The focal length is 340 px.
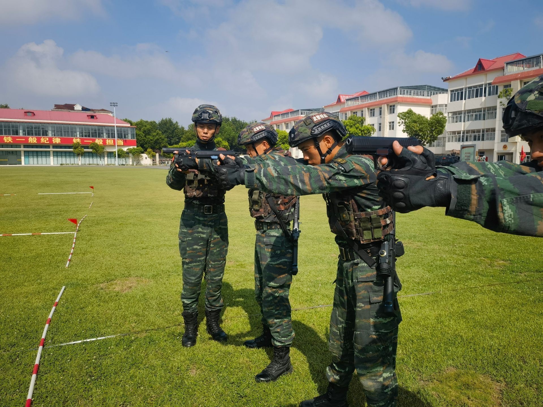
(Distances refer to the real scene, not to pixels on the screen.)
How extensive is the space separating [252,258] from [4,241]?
22.1ft

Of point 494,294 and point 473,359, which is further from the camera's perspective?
point 494,294

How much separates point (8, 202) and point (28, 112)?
246 ft

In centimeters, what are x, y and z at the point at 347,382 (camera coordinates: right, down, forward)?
(71, 167, 319)

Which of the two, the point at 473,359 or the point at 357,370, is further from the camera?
the point at 473,359

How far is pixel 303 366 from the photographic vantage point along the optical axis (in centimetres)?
400

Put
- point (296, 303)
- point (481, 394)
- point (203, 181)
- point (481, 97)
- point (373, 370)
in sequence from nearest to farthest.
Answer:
point (373, 370)
point (481, 394)
point (203, 181)
point (296, 303)
point (481, 97)

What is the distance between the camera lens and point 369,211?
8.96 ft

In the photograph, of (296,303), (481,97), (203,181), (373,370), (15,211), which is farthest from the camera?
(481,97)

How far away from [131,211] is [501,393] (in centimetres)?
1427

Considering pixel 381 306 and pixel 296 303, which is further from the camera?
pixel 296 303

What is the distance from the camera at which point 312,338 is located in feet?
15.1

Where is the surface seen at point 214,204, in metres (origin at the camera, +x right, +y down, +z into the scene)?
(-0.76, 0.01, 4.53)

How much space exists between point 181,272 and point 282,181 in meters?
5.68

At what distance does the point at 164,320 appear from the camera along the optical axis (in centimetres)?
508

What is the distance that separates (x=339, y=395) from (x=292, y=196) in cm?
213

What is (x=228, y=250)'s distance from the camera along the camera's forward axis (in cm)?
905

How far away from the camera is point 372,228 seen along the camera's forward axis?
8.89ft

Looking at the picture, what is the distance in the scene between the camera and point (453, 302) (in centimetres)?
555

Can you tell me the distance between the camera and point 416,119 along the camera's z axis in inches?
1868

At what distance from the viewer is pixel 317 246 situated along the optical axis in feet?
30.2

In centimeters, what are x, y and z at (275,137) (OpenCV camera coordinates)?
(6, -92, 477)

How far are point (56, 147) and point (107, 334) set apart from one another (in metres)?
87.2
